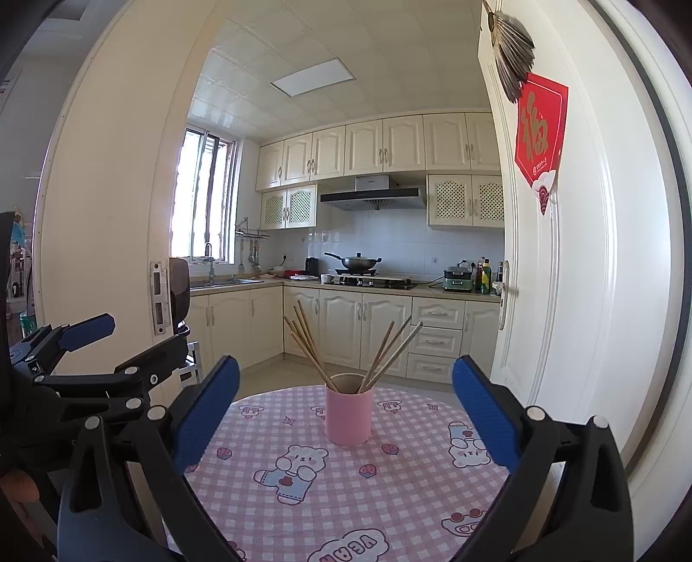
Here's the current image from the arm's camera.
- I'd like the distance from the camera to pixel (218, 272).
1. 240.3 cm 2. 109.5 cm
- 1
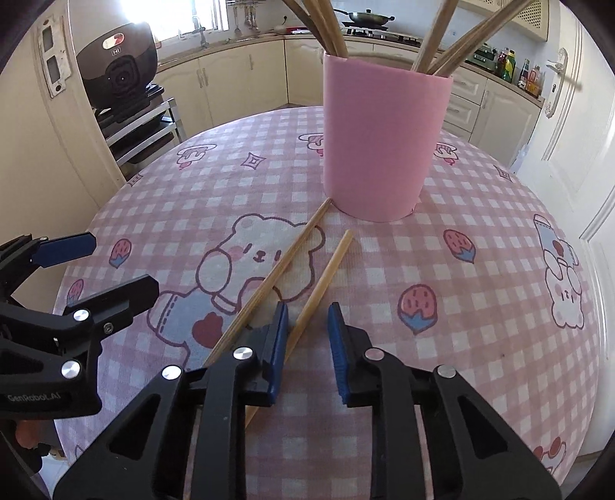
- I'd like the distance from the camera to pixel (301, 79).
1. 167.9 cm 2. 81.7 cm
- 1
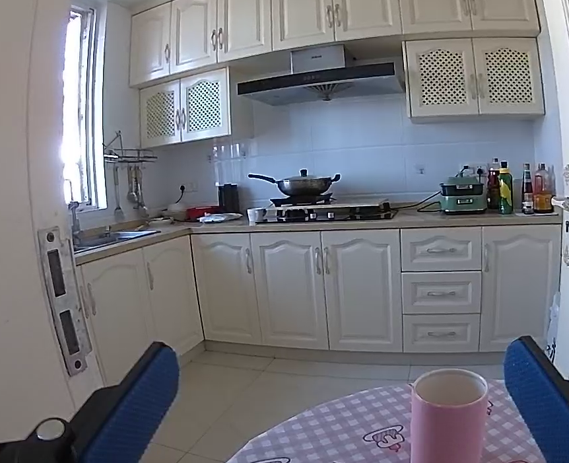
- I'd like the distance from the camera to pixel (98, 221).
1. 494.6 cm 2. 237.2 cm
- 2
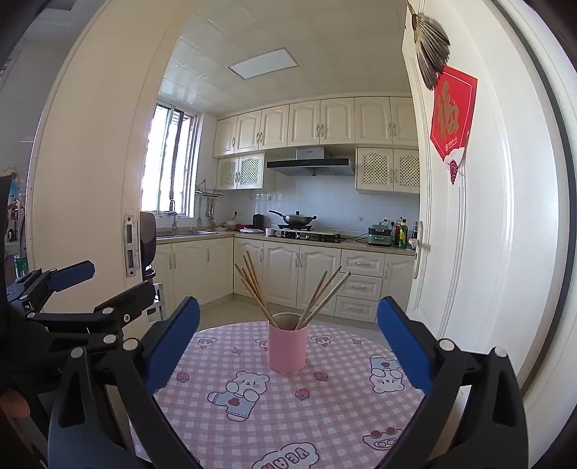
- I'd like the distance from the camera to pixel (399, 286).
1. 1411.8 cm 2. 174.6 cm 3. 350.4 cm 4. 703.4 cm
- 2
